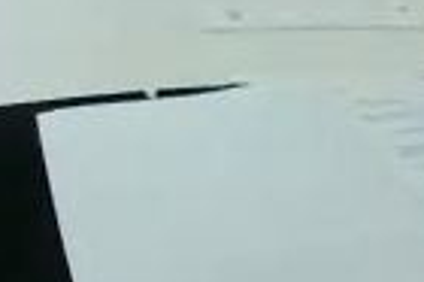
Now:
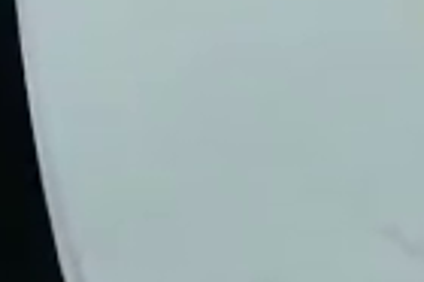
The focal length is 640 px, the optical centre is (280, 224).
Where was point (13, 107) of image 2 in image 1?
[57, 261]
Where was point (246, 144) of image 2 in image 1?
out of view
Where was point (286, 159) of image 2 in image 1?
out of view
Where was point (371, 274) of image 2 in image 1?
out of view
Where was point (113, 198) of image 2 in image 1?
out of view
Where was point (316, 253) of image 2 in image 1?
out of view
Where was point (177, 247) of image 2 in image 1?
out of view
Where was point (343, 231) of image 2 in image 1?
out of view
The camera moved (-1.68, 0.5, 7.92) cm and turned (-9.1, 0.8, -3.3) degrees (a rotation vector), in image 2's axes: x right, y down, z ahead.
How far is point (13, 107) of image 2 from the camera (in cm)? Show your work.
Match in image 1: (57, 261)
Lens distortion: too large to triangulate
Depth ≈ 19.0 cm
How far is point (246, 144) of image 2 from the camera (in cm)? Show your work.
Match in image 1: out of view, so can't triangulate
Depth ≈ 19.5 cm
